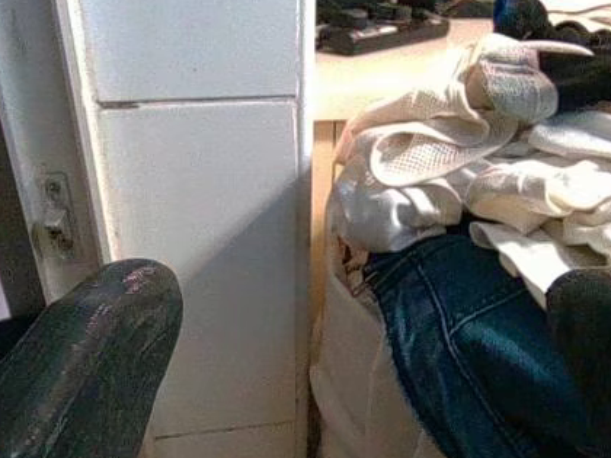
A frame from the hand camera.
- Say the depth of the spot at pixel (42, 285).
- About 14.5 inches
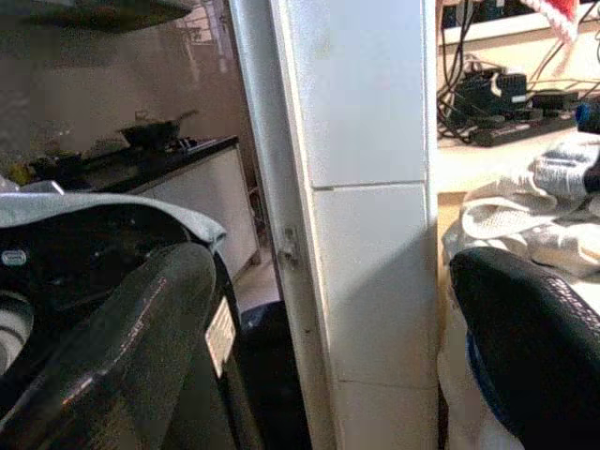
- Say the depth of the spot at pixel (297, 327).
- About 18.3 inches
